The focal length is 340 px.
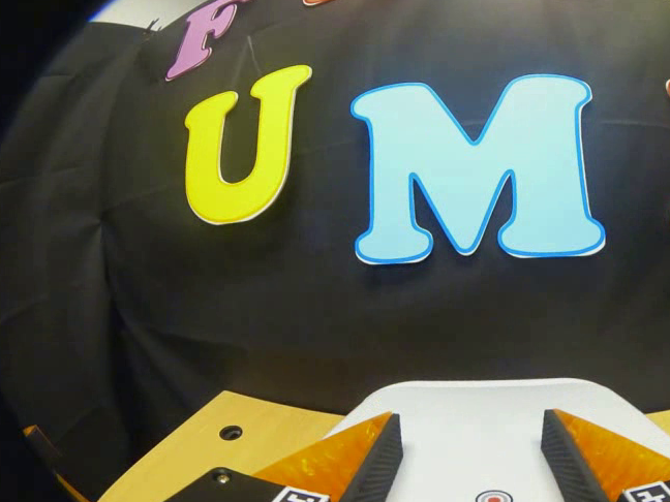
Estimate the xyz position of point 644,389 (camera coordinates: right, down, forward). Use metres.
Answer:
(0.511, 0.282, 0.328)

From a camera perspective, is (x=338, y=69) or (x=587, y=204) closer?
(x=587, y=204)

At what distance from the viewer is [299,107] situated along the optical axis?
0.494 m

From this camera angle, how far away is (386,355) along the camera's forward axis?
504mm

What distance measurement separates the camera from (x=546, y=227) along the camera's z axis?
13.58 inches

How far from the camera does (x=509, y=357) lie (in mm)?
420

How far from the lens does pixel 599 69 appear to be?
11.23 inches

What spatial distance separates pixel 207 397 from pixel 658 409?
3.430 feet

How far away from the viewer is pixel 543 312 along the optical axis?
15.16 inches

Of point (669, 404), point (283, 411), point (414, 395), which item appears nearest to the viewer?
point (414, 395)

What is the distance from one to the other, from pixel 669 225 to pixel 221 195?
0.729 m

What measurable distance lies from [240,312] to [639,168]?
2.374 ft

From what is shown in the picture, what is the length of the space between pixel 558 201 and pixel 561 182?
0.030 m

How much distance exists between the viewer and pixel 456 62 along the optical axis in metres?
0.379

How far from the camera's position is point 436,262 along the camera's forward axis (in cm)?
42.9

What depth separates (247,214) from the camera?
0.542 m

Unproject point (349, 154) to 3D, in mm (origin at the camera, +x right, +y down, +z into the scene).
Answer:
(13, -158, 467)

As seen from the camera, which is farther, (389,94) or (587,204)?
(389,94)

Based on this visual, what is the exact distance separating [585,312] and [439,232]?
256 mm

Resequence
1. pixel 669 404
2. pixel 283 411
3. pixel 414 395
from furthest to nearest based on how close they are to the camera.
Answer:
pixel 283 411 → pixel 669 404 → pixel 414 395

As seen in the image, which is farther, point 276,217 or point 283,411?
point 283,411

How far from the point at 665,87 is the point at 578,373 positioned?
1.821ft

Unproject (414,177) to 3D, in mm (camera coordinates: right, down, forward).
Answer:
(98, -111, 414)
